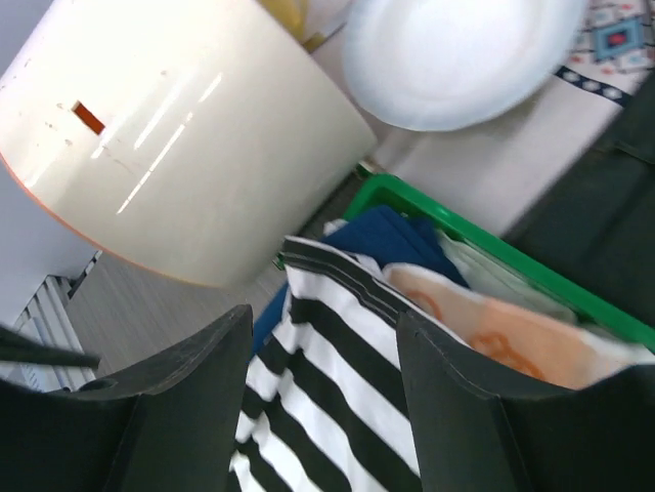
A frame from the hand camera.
<question>If I'm looking through this camera, how far away is point <530, 230>?</question>
<answer>30.3 cm</answer>
<question>please estimate depth for the striped cloth seen at <338, 400></question>
<answer>25.5 cm</answer>
<question>From the camera's point of view, is the white round lid seen at <461, 51> more than 20 cm away?</question>
<answer>yes</answer>
<question>What's the as-the-crow-flies distance from the striped cloth seen at <338, 400> to point <373, 459>?</question>
<answer>4.0 cm</answer>
<question>Relative to the camera, is point <142, 345> nearer than the cream-and-orange round container seen at <174, 133>?</question>
<answer>no</answer>
<question>Depth to point <501, 188>, please.</question>
<answer>32.7 cm</answer>
<question>Which is farther out, point <251, 149> or point <255, 240>?</question>
<answer>point <255, 240></answer>
<question>For this image, determine the depth of point <513, 177>.</question>
<answer>32.4 cm</answer>
